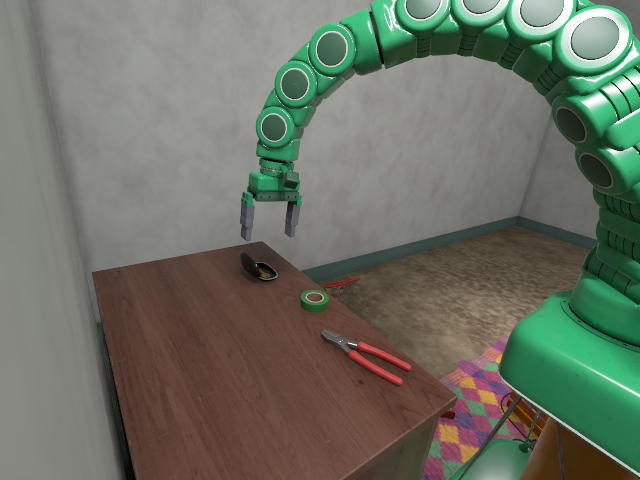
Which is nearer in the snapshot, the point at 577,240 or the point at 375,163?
the point at 375,163

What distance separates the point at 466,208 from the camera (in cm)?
327.4

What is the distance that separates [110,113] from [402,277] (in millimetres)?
2065

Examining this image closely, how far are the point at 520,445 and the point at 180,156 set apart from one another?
5.570 feet

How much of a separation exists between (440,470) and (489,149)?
276.3 centimetres

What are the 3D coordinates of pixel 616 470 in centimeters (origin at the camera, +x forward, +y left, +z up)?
(61.7, -53.5, -41.6)

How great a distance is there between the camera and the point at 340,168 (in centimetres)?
218.5

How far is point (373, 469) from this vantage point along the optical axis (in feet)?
1.611

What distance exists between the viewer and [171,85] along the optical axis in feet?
4.822

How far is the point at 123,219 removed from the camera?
155.0 cm

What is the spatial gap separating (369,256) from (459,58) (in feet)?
5.176

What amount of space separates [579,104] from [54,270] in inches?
24.16

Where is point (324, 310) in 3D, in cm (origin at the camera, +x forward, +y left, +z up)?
(74.5, -1.0, -15.4)

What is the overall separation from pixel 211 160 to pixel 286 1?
83.3 centimetres

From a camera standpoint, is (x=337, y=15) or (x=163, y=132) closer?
(x=163, y=132)

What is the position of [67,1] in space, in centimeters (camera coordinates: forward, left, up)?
(119.3, 88.2, 83.3)

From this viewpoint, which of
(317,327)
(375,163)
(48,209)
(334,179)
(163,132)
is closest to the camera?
(48,209)

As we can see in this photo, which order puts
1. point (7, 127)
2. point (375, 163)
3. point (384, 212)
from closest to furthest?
1. point (7, 127)
2. point (375, 163)
3. point (384, 212)

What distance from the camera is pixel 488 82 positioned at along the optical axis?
9.067 ft

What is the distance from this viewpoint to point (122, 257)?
1606mm

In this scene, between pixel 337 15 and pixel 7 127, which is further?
pixel 337 15

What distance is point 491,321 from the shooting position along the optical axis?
214.5 centimetres

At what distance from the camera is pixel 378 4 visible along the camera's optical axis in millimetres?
540
